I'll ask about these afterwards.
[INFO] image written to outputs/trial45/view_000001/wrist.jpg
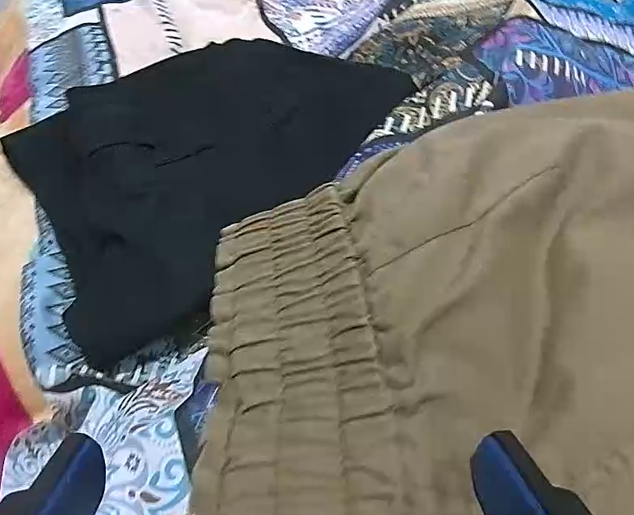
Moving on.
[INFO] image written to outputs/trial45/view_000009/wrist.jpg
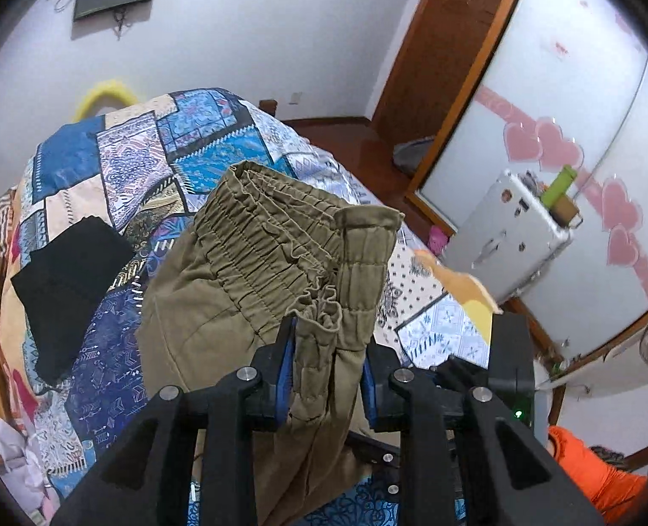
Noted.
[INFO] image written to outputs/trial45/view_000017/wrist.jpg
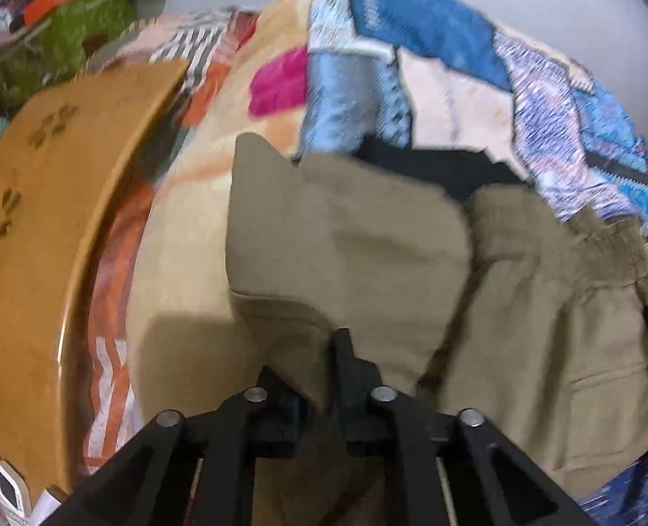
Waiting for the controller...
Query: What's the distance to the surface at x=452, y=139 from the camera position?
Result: 22.6 cm from the camera.
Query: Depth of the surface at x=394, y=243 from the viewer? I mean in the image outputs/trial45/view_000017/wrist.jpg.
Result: Somewhere near 12.9 cm.
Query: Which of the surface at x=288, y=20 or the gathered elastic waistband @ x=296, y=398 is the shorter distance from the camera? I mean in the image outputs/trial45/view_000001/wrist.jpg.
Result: That's the gathered elastic waistband @ x=296, y=398.
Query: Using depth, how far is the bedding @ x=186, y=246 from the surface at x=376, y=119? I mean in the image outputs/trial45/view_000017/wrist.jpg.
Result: I'd say 15.3 cm.
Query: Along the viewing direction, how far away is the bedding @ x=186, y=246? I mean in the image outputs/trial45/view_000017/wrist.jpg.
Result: 14.0 cm, roughly.
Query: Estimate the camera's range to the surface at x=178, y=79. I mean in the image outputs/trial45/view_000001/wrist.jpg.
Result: Around 39.9 cm.
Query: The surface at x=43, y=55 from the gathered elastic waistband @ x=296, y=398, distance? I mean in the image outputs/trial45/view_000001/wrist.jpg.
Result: Looks like 46.0 cm.
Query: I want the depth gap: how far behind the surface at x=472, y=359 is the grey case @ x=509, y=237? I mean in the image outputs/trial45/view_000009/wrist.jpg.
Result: The gap is 45.0 cm.
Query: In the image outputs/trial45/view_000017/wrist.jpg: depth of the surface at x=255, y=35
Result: About 27.6 cm from the camera.
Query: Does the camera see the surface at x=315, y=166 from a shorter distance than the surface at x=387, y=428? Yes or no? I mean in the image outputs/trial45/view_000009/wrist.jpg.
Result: No.
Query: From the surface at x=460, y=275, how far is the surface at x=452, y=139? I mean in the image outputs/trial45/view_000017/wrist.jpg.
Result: Around 16.0 cm, point to point.
